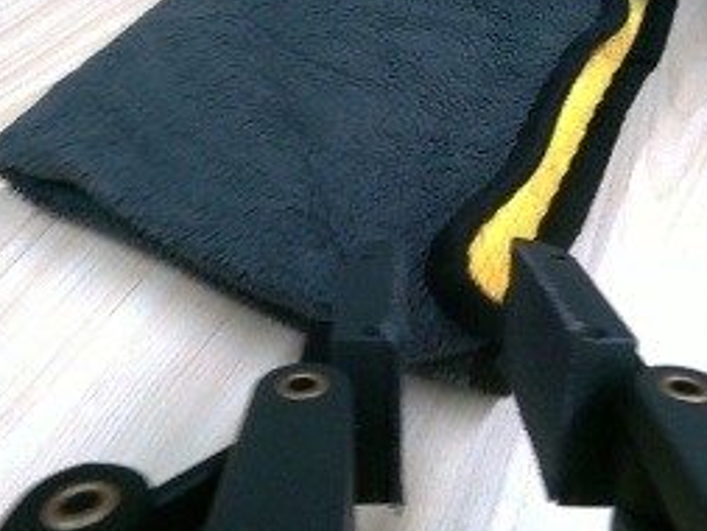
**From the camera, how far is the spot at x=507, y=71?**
About 7.9 inches.

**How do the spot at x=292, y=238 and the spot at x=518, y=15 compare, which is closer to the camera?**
The spot at x=292, y=238.

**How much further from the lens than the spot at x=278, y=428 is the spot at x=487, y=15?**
About 5.9 inches.

